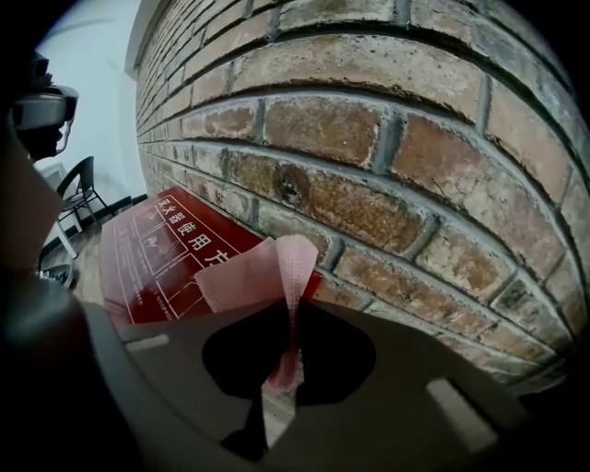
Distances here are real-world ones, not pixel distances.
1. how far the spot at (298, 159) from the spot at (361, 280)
14.1 centimetres.
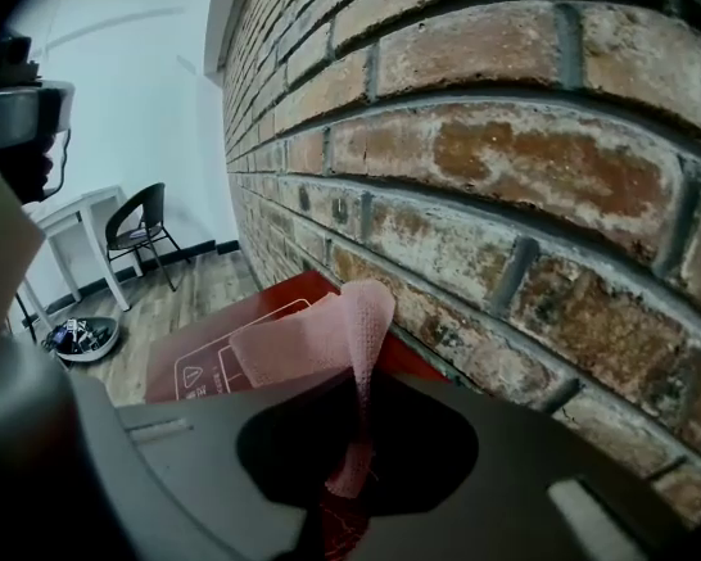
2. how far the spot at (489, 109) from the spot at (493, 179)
3.4 centimetres.
